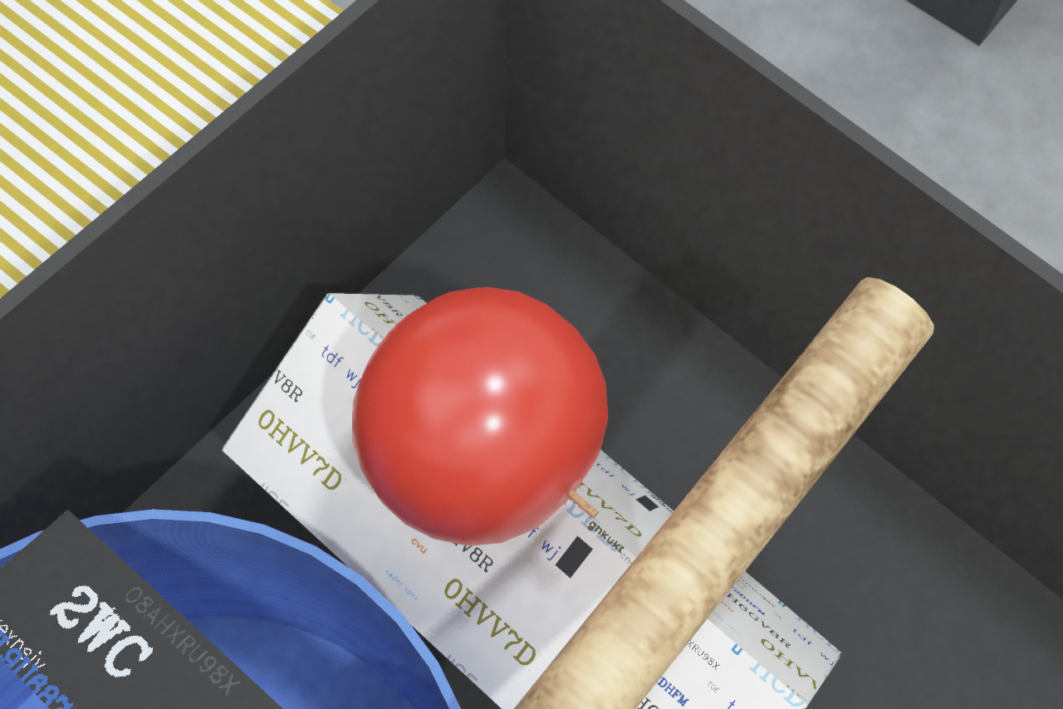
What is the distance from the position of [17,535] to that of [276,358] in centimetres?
12.5

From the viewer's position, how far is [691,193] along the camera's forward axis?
543 millimetres

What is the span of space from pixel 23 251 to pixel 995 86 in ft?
4.670

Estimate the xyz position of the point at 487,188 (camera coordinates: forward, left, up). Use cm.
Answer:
(63.1, 1.9, 7.2)

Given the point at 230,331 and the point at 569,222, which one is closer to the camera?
the point at 230,331

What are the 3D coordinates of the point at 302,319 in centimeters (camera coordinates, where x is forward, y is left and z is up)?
(58.1, 9.1, 1.4)

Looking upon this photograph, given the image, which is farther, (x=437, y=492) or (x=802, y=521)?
(x=802, y=521)

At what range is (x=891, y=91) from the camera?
1.768 metres

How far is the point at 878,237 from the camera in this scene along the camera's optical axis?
0.476 metres

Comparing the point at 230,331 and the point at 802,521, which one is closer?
the point at 230,331

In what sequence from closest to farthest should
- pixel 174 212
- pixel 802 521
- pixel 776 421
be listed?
pixel 776 421 → pixel 174 212 → pixel 802 521

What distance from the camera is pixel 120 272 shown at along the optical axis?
0.451 metres

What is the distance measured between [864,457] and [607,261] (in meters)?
0.133

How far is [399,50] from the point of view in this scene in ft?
1.633

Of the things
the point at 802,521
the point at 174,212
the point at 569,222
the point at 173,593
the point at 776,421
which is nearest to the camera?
the point at 776,421

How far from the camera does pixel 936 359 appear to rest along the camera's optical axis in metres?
0.504

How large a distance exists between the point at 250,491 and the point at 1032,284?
302 millimetres

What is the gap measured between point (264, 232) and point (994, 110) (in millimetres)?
1434

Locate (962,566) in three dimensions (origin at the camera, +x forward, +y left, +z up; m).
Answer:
(0.567, -0.167, -0.082)

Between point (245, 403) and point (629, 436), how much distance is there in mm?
155

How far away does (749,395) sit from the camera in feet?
1.950

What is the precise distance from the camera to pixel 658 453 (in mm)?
583

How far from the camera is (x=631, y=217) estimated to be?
0.592m
